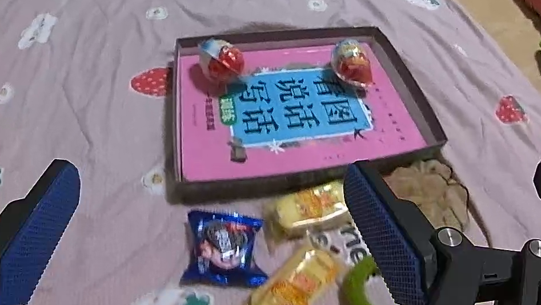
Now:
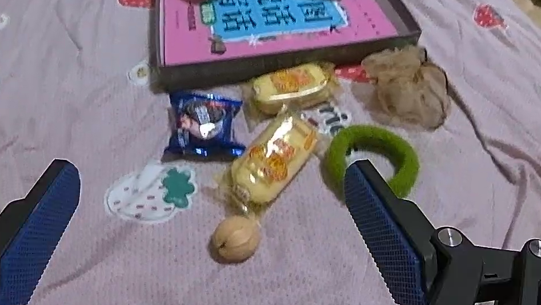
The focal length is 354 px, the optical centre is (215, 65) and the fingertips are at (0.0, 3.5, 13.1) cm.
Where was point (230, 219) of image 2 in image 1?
out of view
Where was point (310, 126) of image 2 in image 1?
[332, 255]
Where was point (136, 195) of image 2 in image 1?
out of view
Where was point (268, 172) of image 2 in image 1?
out of view
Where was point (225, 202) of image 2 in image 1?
out of view
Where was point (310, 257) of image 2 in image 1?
out of view
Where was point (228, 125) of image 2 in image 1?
[249, 253]
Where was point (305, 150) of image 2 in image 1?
[326, 283]
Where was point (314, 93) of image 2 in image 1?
[337, 217]
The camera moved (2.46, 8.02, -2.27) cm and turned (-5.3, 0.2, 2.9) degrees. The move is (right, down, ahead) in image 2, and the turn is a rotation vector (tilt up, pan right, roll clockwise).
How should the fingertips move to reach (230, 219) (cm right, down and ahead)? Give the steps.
Match in image 1: out of view, so can't triangulate
Estimated depth ≈ 23.8 cm
Right of the camera ≈ 1.1 cm
Down from the camera ≈ 11.1 cm
From the fingertips = (right, down, depth) − fingertips = (1.1, 11.1, 23.8) − (0.0, 3.5, 13.1) = (1.1, 7.6, 10.7) cm
If I closed now, would that point be between the fingertips? no
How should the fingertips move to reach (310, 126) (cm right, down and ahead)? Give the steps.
Match in image 1: (332, 255)
Lens distortion: too large to triangulate
Estimated depth ≈ 28.8 cm
Right of the camera ≈ 8.0 cm
Down from the camera ≈ 5.1 cm
From the fingertips = (right, down, depth) − fingertips = (8.0, 5.1, 28.8) − (0.0, 3.5, 13.1) = (8.0, 1.6, 15.7) cm
If I closed now, would that point be between the fingertips? no
